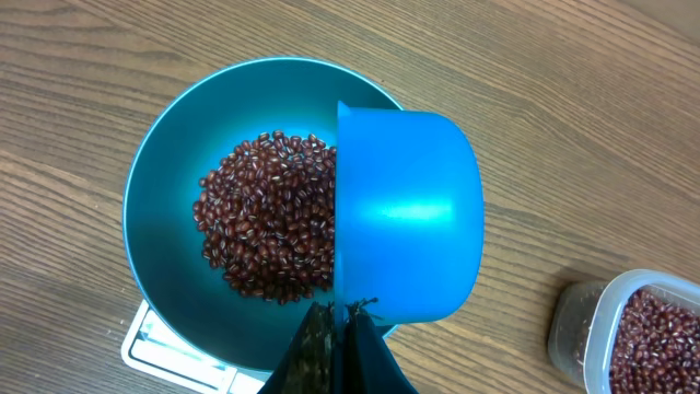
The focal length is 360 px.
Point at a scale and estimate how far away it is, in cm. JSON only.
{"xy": [156, 354], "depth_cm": 24.4}
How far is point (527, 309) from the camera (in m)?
0.314
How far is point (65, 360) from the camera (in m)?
0.247
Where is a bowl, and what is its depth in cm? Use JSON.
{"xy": [273, 93], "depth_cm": 21.8}
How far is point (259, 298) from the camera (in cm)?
23.2
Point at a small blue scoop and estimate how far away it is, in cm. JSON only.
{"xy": [409, 197], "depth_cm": 9.9}
